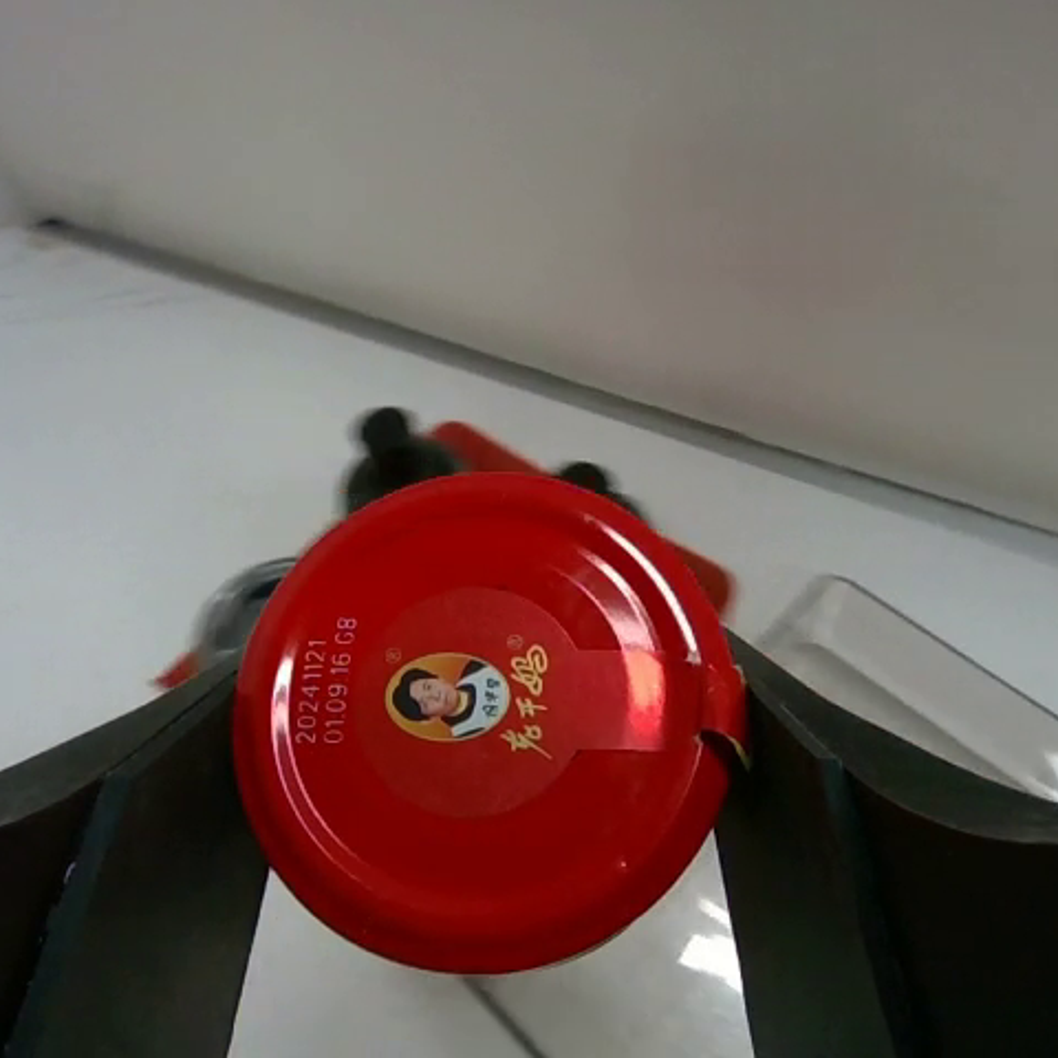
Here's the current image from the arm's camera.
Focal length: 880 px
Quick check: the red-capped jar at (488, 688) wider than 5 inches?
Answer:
no
